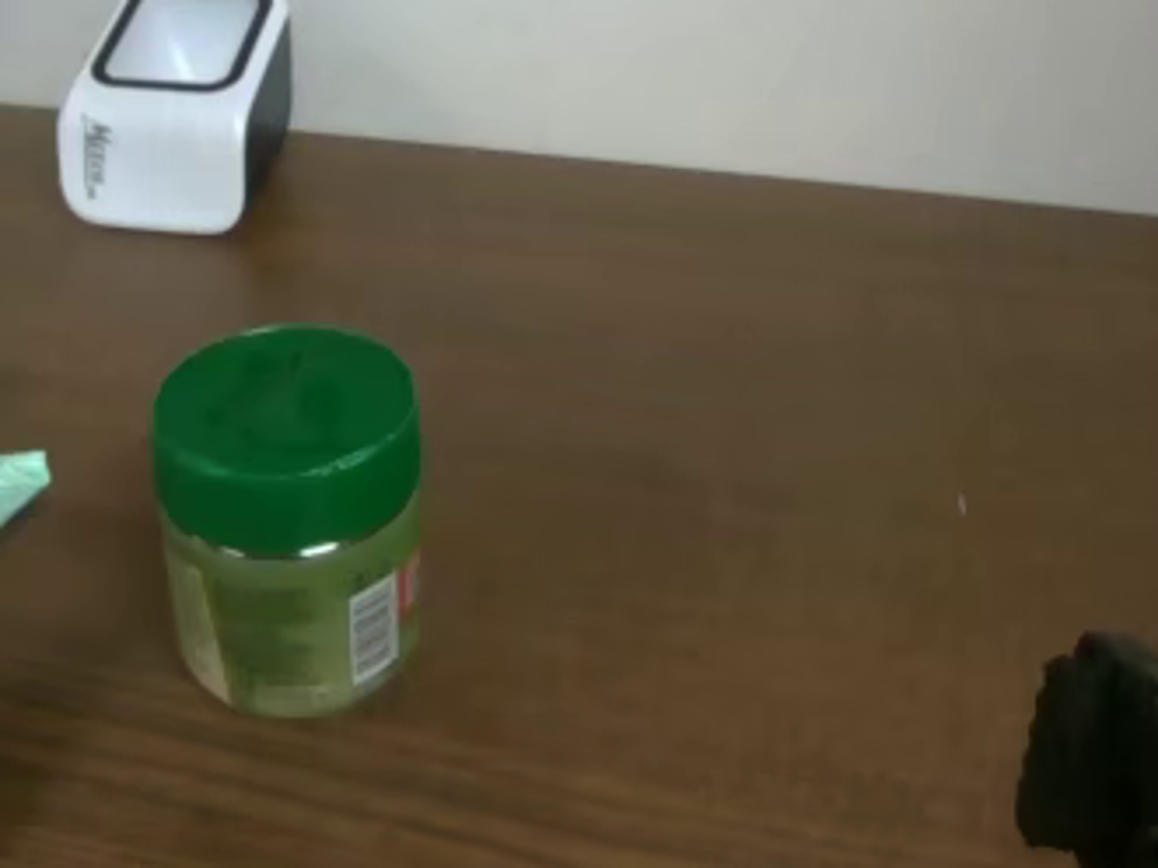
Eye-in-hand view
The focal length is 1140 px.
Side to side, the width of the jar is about 6.0cm.
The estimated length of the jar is 10.1cm.
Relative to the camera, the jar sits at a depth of 27.4cm.
